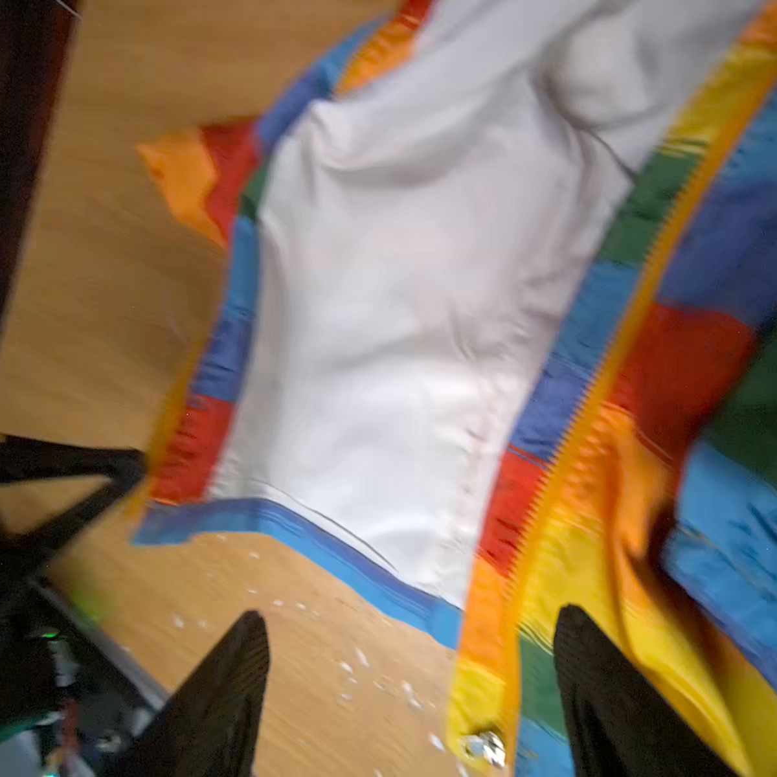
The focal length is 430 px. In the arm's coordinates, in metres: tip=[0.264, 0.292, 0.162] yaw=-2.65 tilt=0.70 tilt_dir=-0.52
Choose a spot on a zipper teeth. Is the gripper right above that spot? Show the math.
Zipper teeth: at (715, 157)
Where the gripper would land: (513, 515)
Gap right in the image ≈ 0.095 m
Gap up in the image ≈ 0.151 m
Image right, in the arm's axes = (cos(yaw), sin(yaw)) = (cos(-2.65), sin(-2.65)) = (-0.882, -0.472)
Image up, in the arm's axes = (-sin(yaw), cos(yaw)) = (0.472, -0.882)
Move = gap right × image right + gap up × image up = 0.095 × (-0.882, -0.472) + 0.151 × (0.472, -0.882) = (-0.013, -0.178) m
Goal = tip + move = (0.264, 0.292) + (-0.013, -0.178) = (0.251, 0.114) m
Length of the move = √((-0.013)² + (-0.178)²) = 0.178 m
Lined up (within 0.02 m)? 0.178 ≥ 0.02, so no
